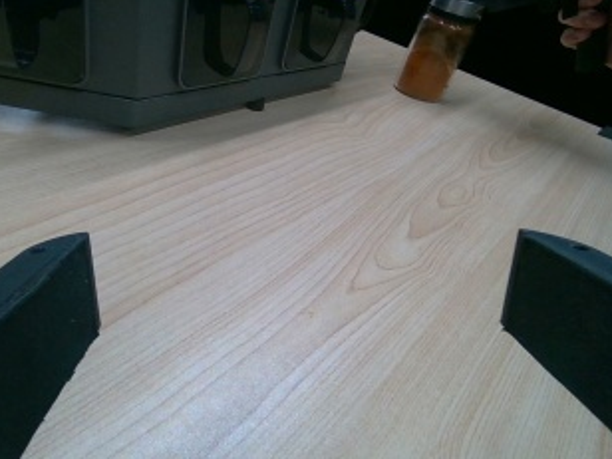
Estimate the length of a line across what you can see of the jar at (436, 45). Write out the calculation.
Real size ≈ 5.9 cm
Opposite edges: (413, 34), (462, 57)
Apparent size = √((462 − 413)² + (57 − 34)²) = 54 px
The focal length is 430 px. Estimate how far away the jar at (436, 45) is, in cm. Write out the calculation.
Distance = focal length × real size / apparent size = 430 × 5.9 / 54 = 47.0 cm
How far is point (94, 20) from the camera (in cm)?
26.0
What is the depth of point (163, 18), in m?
0.270
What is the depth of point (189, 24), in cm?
28.5
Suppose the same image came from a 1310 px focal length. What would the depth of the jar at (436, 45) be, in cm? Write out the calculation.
Distance = focal length × real size / apparent size = 1310 × 5.9 / 54 = 143.1 cm
